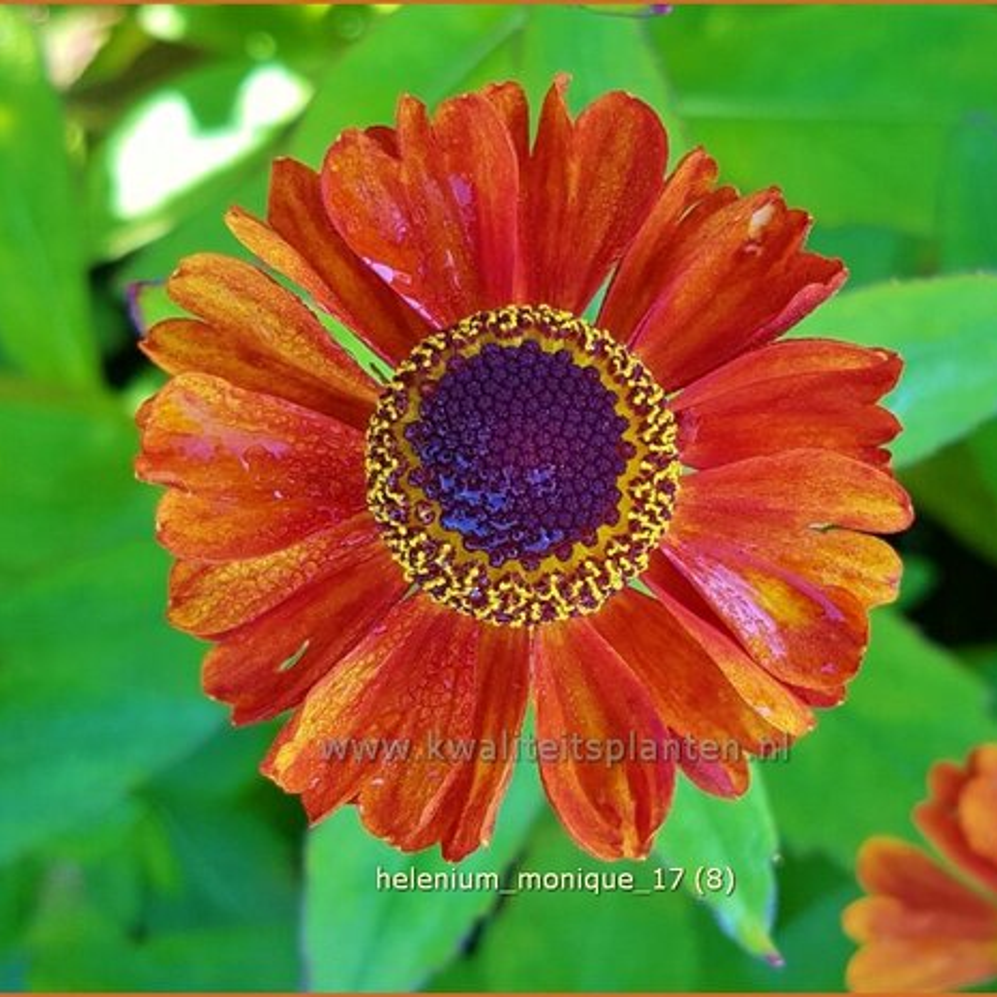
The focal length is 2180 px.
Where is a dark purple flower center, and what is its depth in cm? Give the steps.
Position in the image: (522, 451)
Edge pixels: (455, 359), (588, 543)
Span in pixels = sqrt((588 - 455)^2 + (543 - 359)^2) = 227 px
Real span: about 1.5 cm
Depth = focal length * real span / span in pixels = 2180 * 1.5 / 227 = 14.4 cm
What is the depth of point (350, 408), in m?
0.145
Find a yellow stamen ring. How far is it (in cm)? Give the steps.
Position in the image: (524, 464)
Edge pixels: (519, 622), (524, 305)
Span in pixels = sqrt((524 - 519)^2 + (622 - 305)^2) = 317 px
Real span: about 2.1 cm
Depth = focal length * real span / span in pixels = 2180 * 2.1 / 317 = 14.4 cm
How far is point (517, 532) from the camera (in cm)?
14.3
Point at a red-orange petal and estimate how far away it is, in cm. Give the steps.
Position in the image: (410, 730)
Edge pixels: (316, 820), (522, 635)
Span in pixels = sqrt((522 - 316)^2 + (820 - 635)^2) = 277 px
Real span: about 1.8 cm
Depth = focal length * real span / span in pixels = 2180 * 1.8 / 277 = 14.2 cm
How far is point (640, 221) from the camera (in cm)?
13.8
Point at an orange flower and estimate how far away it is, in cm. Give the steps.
Position in the image: (517, 472)
Edge pixels: (189, 260), (839, 697)
Span in pixels = sqrt((839 - 189)^2 + (697 - 260)^2) = 783 px
Real span: about 5.0 cm
Depth = focal length * real span / span in pixels = 2180 * 5.0 / 783 = 13.9 cm
